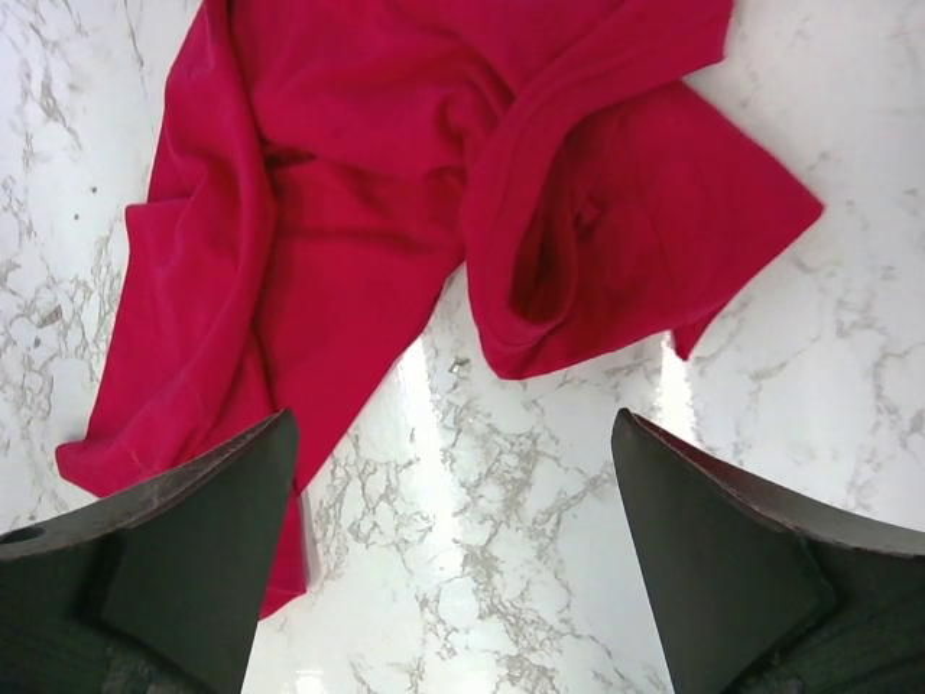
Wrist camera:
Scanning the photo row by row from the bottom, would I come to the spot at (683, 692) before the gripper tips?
yes
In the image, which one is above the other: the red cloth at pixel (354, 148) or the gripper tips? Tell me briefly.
In the image, the red cloth at pixel (354, 148) is above the gripper tips.
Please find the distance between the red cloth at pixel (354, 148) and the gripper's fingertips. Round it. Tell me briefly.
roughly 17 centimetres
